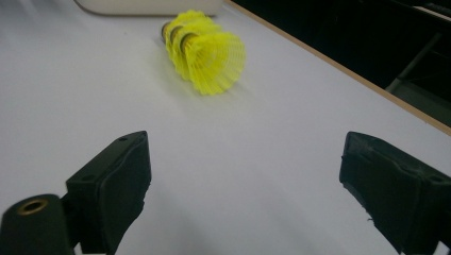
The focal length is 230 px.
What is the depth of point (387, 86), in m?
1.430
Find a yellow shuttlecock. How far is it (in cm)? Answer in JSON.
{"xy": [205, 50], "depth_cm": 23.8}
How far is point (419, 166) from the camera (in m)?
0.066
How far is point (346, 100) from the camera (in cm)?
31.7
